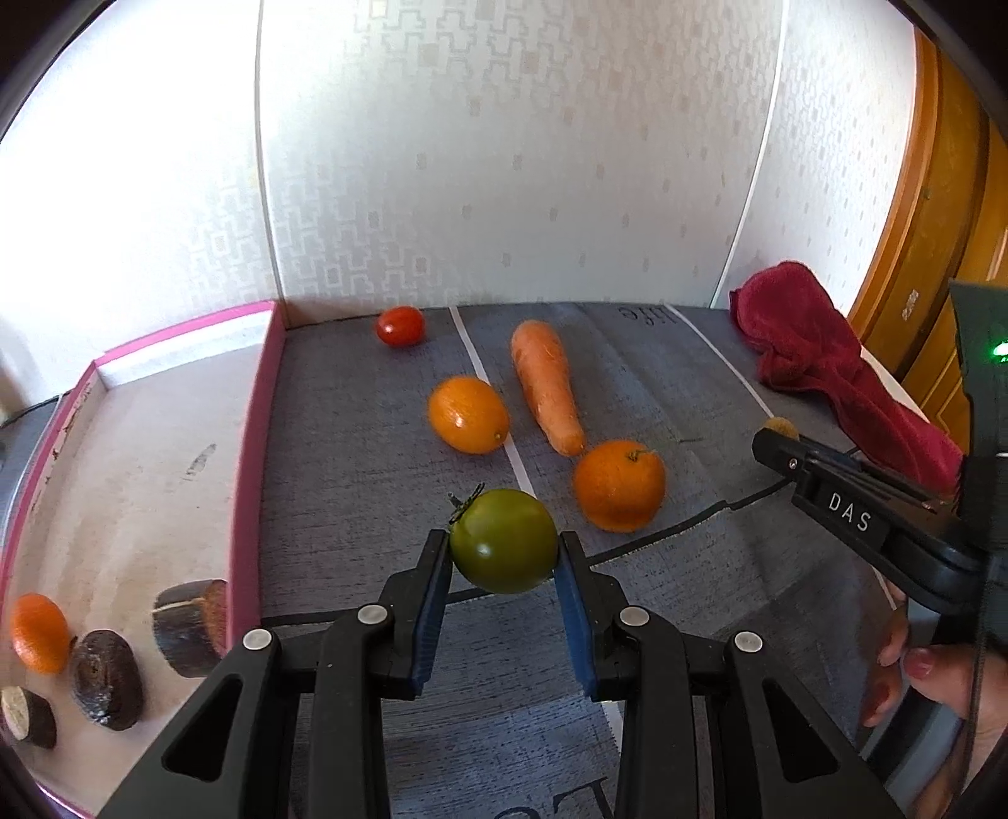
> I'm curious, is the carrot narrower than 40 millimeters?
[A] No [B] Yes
[B]
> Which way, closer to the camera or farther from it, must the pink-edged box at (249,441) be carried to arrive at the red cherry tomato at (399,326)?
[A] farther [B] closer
[A]
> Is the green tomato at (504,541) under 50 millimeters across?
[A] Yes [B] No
[A]
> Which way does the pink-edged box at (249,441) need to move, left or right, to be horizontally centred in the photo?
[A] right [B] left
[A]
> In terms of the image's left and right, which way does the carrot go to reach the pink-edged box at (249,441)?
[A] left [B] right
[A]
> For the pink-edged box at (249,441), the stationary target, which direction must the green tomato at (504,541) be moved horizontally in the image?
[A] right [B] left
[B]
